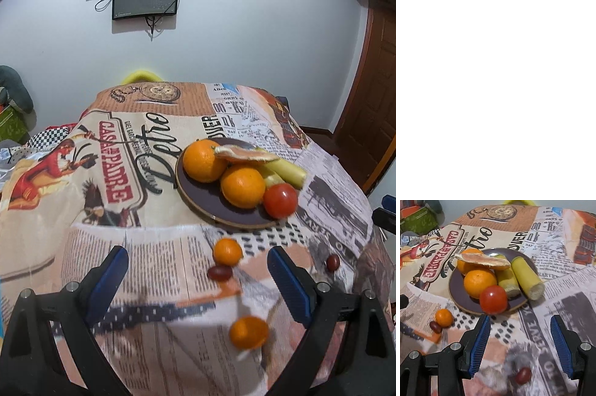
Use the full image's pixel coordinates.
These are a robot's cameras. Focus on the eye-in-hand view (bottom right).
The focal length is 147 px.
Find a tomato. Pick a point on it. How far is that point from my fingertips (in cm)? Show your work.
Where the fingertips would meet: at (520, 323), depth ≈ 12.9 cm
Tomato: at (493, 299), depth ≈ 22.5 cm
Forward = object depth - fingertip depth = 22.5 - 12.9 = 9.6 cm
Right of the fingertips ≈ -4.1 cm
Down from the fingertips ≈ -1.1 cm
Straight-line distance = √(forward² + right² + down²) = √(9.6² + (-4.1)² + (-1.1)²) = 10.5 cm
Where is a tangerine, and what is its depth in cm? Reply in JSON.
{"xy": [444, 317], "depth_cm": 23.3}
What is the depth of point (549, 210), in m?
0.56
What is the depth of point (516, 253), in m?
0.36
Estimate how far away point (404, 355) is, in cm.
18.2
